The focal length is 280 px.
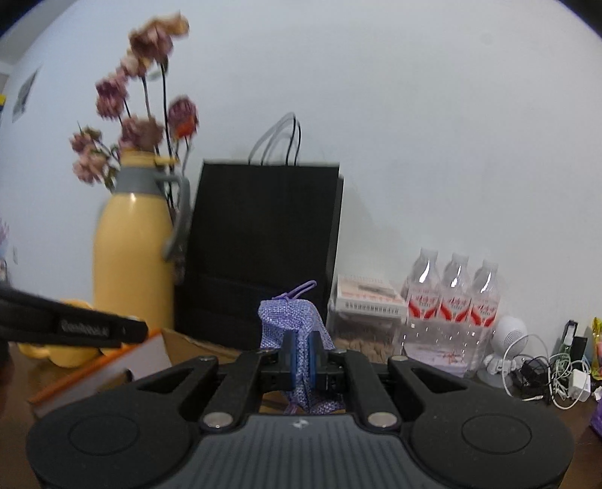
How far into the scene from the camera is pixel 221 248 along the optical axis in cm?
45.4

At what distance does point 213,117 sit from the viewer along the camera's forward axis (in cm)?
53.6

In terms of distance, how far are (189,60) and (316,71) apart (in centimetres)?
35.4

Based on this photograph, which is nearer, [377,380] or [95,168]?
[377,380]

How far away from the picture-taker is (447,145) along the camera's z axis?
44.2cm

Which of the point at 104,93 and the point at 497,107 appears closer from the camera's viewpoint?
the point at 104,93

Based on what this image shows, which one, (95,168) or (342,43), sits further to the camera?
(342,43)

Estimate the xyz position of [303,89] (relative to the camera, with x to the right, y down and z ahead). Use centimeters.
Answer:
(0.4, -37.4, 48.8)

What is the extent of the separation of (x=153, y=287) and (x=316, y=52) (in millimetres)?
562

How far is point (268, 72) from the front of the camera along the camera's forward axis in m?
0.497

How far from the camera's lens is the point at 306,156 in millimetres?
508

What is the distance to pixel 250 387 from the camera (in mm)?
72

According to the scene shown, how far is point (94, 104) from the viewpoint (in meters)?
0.621

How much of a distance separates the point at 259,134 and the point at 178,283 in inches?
13.13

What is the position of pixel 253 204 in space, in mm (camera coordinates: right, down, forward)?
(-77, -106, 434)

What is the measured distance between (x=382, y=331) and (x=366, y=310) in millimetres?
59

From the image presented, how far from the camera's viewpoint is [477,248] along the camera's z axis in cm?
45.3

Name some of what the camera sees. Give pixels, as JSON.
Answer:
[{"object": "purple mesh pouch", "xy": [292, 320]}]
